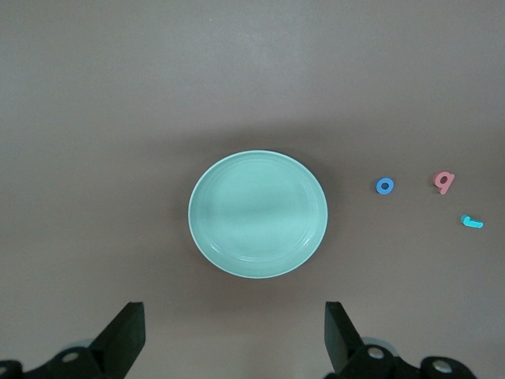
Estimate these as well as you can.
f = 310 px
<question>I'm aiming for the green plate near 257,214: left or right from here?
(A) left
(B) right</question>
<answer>B</answer>
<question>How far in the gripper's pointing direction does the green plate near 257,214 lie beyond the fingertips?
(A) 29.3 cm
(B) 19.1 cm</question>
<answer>A</answer>
